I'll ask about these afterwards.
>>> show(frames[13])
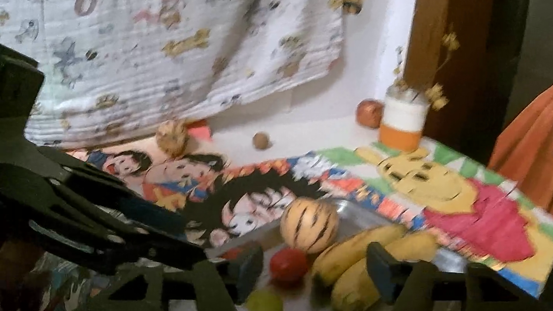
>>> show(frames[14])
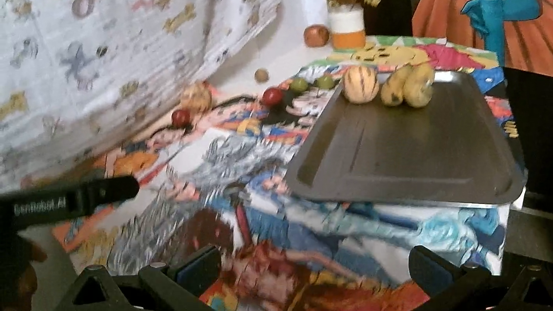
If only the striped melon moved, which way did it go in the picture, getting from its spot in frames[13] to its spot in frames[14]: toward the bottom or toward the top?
toward the top
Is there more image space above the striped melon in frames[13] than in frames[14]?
yes
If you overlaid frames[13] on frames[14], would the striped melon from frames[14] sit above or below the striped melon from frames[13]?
above
